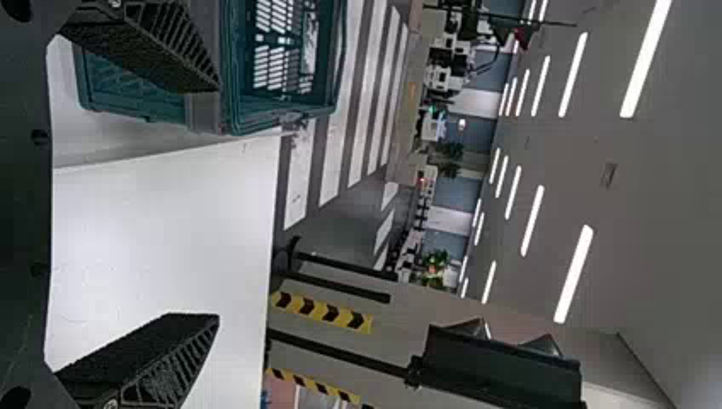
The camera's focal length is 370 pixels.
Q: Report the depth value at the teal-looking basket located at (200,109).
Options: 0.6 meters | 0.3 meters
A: 0.3 meters
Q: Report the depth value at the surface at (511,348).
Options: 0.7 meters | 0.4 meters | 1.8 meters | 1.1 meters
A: 1.8 meters
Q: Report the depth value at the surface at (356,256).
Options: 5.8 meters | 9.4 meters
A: 5.8 meters
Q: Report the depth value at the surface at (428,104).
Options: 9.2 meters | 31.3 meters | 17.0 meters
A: 9.2 meters
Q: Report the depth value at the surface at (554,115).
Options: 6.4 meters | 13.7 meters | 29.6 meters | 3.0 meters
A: 6.4 meters
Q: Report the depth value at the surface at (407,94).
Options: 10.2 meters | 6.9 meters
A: 6.9 meters
